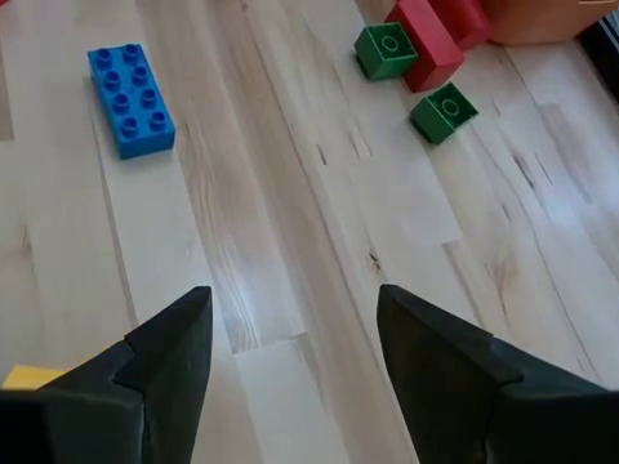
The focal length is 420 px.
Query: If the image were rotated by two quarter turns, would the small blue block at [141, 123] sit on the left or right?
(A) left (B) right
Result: (B) right
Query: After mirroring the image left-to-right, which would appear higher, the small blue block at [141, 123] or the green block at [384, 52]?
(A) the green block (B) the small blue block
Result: (A) the green block
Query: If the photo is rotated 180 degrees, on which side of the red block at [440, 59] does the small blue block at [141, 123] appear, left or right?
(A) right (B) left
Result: (A) right
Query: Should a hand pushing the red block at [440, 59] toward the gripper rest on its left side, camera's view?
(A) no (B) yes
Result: (A) no
